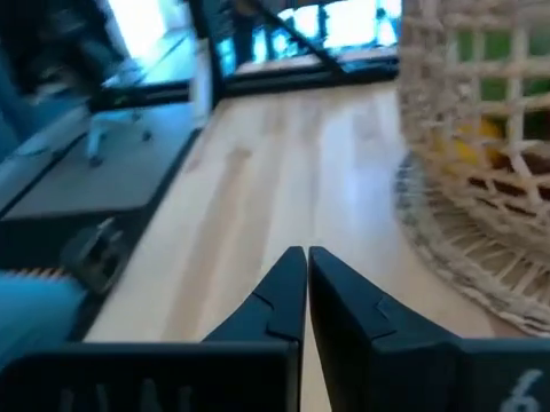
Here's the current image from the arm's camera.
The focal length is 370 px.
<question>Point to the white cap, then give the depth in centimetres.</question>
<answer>There isn't a white cap in this view.</answer>
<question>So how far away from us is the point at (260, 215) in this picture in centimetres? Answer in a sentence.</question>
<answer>It's 40.8cm away.</answer>
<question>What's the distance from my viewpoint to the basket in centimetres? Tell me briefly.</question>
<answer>21.5cm.</answer>
